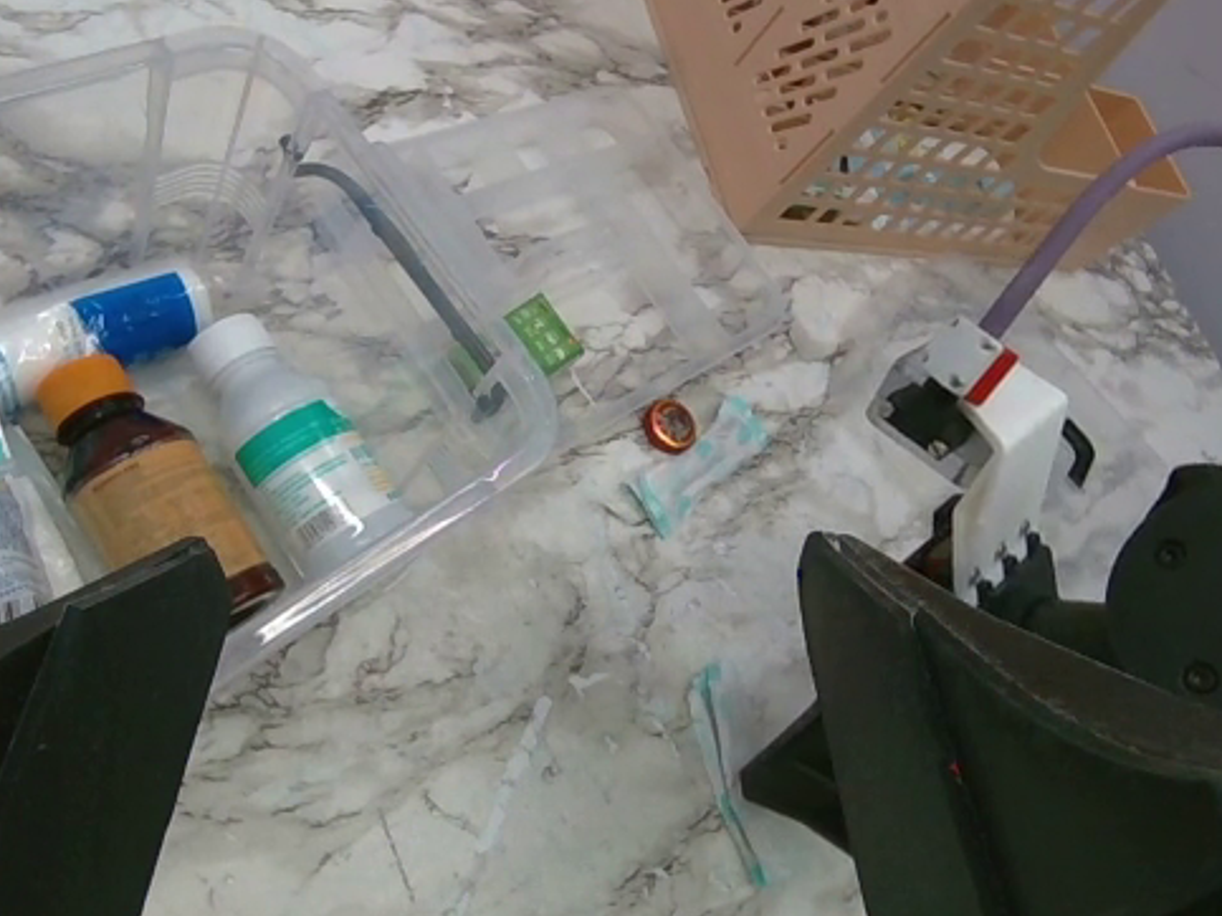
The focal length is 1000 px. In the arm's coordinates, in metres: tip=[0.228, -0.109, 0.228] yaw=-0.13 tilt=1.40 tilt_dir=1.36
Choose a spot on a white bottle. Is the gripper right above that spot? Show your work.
White bottle: pixel (327, 494)
Going straight down, the gripper lands at: (242, 787)
Offset right in the picture: about 0.008 m
Offset up in the picture: about 0.087 m
Picture right, in the arm's axes = (cos(yaw), sin(yaw)) = (cos(-0.13), sin(-0.13)) = (0.992, -0.130)
Picture up, in the arm's axes = (-sin(yaw), cos(yaw)) = (0.130, 0.992)
Move = offset right * picture right + offset up * picture up = 0.008 * (0.992, -0.130) + 0.087 * (0.130, 0.992) = (0.019, 0.085) m
New position = tip + move = (0.228, -0.109) + (0.019, 0.085) = (0.247, -0.024) m
Length of the move = sqrt(0.019^2 + 0.085^2) = 0.087 m
Lined up (within 0.02 m)? 0.087 >= 0.02, so no
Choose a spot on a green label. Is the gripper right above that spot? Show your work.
Green label: pixel (309, 426)
Going straight down, the gripper lands at: (242, 787)
Offset right in the picture: about -0.001 m
Offset up in the picture: about 0.110 m
Picture right, in the arm's axes = (cos(yaw), sin(yaw)) = (cos(-0.13), sin(-0.13)) = (0.992, -0.130)
Picture up, in the arm's axes = (-sin(yaw), cos(yaw)) = (0.130, 0.992)
Move = offset right * picture right + offset up * picture up = -0.001 * (0.992, -0.130) + 0.110 * (0.130, 0.992) = (0.013, 0.109) m
New position = tip + move = (0.228, -0.109) + (0.013, 0.109) = (0.241, 0.000) m
Length of the move = sqrt(0.013^2 + 0.109^2) = 0.110 m
Lined up (within 0.02 m)? 0.110 >= 0.02, so no
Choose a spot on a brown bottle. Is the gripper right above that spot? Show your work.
Brown bottle: pixel (140, 482)
Going straight down, the gripper lands at: (242, 787)
Offset right in the picture: about -0.050 m
Offset up in the picture: about 0.079 m
Picture right, in the arm's axes = (cos(yaw), sin(yaw)) = (cos(-0.13), sin(-0.13)) = (0.992, -0.130)
Picture up, in the arm's axes = (-sin(yaw), cos(yaw)) = (0.130, 0.992)
Move = offset right * picture right + offset up * picture up = -0.050 * (0.992, -0.130) + 0.079 * (0.130, 0.992) = (-0.039, 0.085) m
New position = tip + move = (0.228, -0.109) + (-0.039, 0.085) = (0.189, -0.024) m
Length of the move = sqrt((-0.039)^2 + 0.085^2) = 0.094 m
Lined up (within 0.02 m)? 0.094 >= 0.02, so no
